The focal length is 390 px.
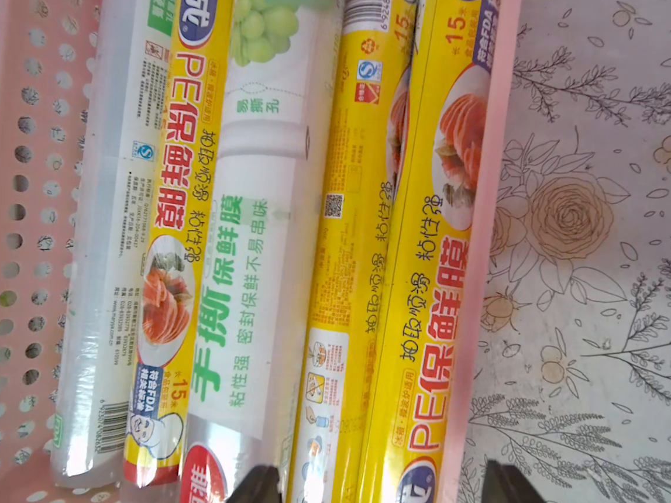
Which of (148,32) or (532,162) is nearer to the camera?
(532,162)

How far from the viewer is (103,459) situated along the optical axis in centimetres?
24.3

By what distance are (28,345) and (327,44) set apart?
0.233 meters

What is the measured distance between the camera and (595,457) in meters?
0.173

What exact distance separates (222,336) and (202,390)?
2.4 cm

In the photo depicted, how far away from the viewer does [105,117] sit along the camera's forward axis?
0.809ft

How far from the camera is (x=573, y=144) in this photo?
18.7 cm

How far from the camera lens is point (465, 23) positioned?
6.75 inches

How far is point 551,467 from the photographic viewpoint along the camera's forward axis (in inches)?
7.11

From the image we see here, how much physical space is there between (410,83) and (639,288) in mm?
141

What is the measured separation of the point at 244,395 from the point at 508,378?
129 millimetres

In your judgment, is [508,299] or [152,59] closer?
[508,299]

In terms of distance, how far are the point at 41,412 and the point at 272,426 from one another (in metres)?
0.174

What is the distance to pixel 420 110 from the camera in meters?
0.178

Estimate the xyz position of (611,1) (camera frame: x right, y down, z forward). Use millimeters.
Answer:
(137, -115, 184)

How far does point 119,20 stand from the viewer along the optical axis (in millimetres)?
246

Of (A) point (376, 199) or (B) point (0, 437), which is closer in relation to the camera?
(A) point (376, 199)

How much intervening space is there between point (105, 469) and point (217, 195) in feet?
0.581

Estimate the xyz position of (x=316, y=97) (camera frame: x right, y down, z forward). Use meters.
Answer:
(-0.007, -0.062, 0.177)

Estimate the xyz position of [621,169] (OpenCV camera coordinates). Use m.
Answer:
(0.139, -0.037, 0.178)

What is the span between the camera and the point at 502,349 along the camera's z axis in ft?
0.637
